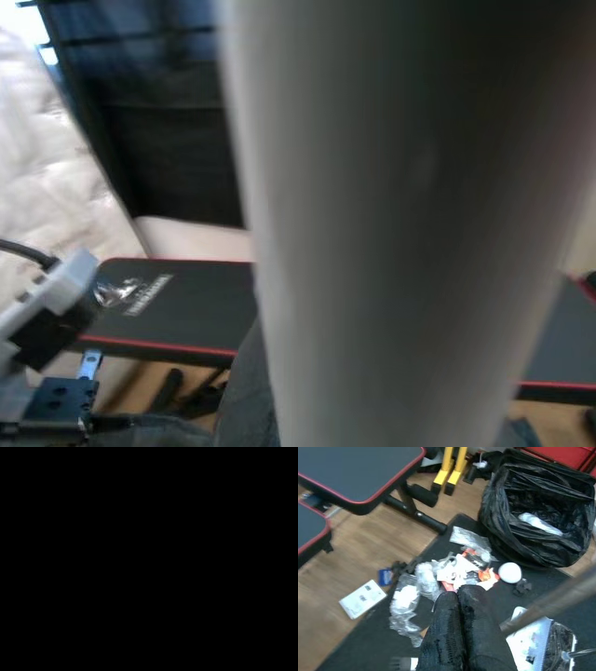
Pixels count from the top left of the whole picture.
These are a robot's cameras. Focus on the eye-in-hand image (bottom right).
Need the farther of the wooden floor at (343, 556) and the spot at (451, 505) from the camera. The spot at (451, 505), by depth.
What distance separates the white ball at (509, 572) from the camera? Maybe 93.7 cm.
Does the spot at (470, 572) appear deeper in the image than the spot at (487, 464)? no
